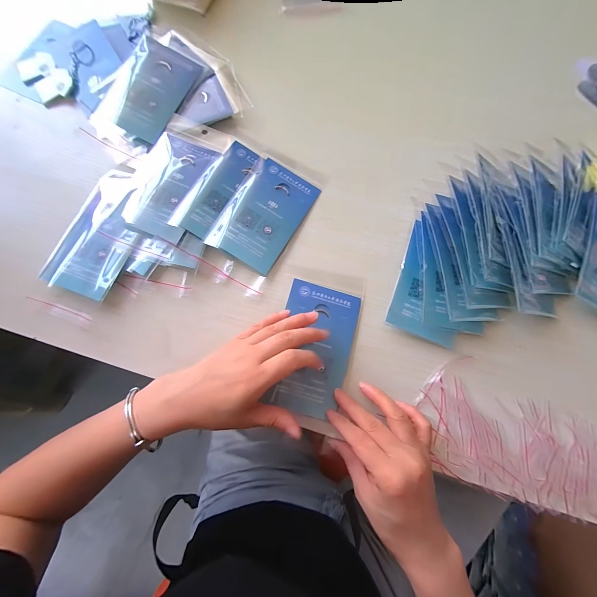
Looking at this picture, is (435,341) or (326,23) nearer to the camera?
(435,341)

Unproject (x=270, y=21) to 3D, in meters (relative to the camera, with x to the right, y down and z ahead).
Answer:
(-0.044, -0.434, 0.417)

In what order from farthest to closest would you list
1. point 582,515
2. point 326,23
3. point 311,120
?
point 326,23, point 311,120, point 582,515

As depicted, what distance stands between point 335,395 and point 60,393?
1.106 metres

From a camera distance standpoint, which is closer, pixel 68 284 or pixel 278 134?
pixel 68 284

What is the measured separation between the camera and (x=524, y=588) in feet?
2.546

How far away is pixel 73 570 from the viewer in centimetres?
78.6

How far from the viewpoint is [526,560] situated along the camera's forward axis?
797 mm

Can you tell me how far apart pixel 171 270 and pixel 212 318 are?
0.092m

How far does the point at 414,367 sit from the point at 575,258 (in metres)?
0.219

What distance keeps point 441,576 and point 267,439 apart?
0.308m

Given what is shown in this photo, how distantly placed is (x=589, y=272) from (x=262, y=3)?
0.602 m

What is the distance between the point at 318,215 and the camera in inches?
13.17

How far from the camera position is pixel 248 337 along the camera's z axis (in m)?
0.257

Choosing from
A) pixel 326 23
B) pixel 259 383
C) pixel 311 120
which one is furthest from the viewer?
pixel 326 23

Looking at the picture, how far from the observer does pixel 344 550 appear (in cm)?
34.0

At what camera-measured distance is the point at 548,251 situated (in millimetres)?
287

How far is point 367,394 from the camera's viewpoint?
0.265m

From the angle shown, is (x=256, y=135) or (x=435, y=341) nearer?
(x=435, y=341)

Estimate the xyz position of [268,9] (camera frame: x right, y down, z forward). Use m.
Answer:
(-0.049, -0.464, 0.427)

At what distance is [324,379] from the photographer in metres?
0.278

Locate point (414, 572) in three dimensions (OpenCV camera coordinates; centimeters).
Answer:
(9.3, 21.8, 21.2)

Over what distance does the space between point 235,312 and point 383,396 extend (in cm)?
17.3
